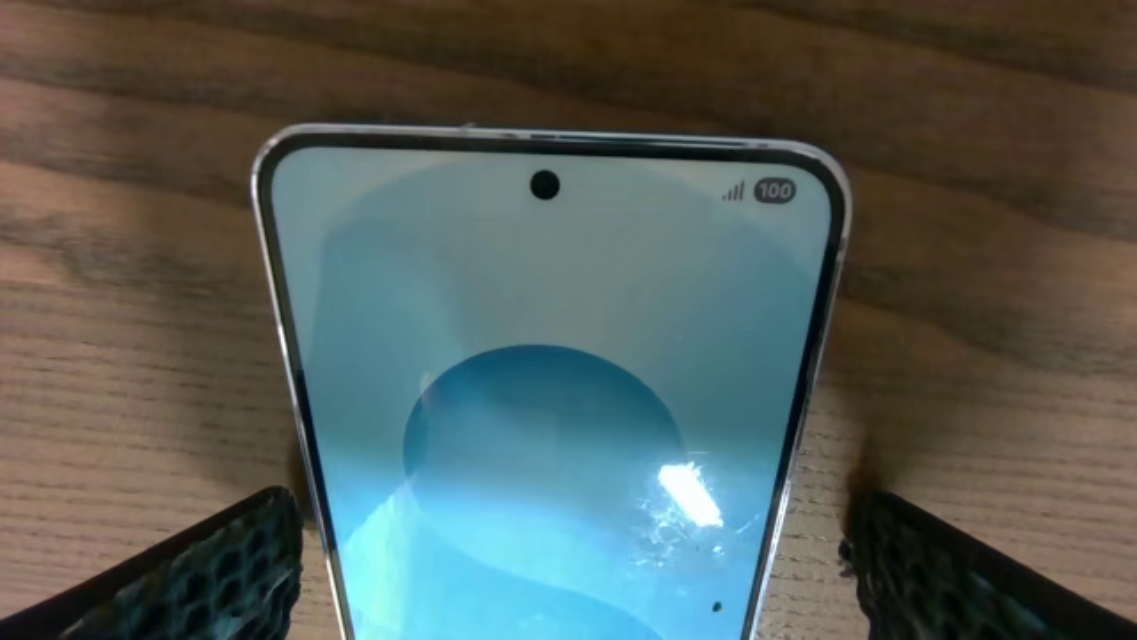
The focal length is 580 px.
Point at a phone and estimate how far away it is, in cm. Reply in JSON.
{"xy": [555, 290], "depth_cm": 7.3}
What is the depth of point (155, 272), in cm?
8.0
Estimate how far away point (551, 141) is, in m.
0.068
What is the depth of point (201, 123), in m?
0.072
